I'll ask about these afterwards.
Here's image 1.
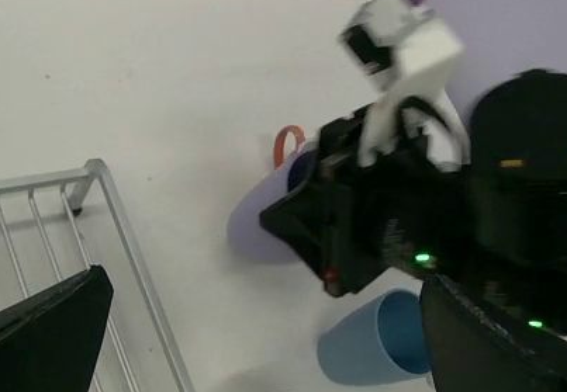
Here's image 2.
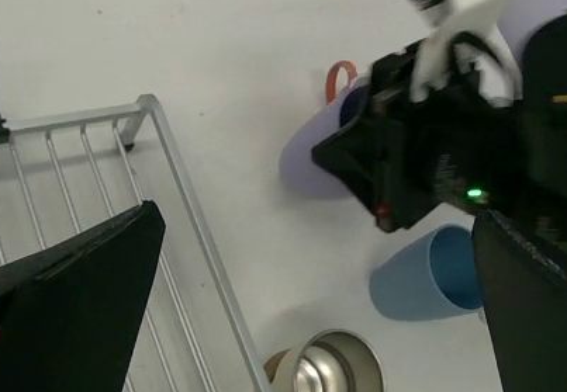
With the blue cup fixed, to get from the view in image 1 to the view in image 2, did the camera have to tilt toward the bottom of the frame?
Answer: yes
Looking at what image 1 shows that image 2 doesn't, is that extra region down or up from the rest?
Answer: up
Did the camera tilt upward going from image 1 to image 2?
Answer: no
